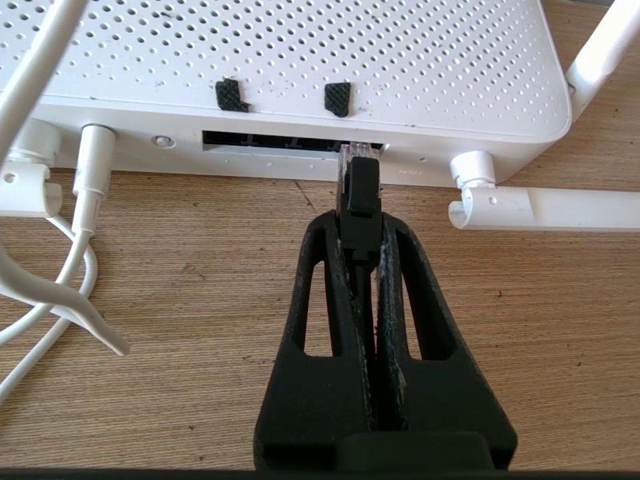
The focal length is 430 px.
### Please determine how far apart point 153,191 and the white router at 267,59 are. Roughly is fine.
6cm

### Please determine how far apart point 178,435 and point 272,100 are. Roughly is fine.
11cm

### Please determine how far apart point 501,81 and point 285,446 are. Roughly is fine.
15cm

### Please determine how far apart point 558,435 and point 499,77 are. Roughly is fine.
13cm

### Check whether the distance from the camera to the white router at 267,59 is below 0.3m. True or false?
true

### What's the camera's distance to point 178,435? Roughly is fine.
13cm

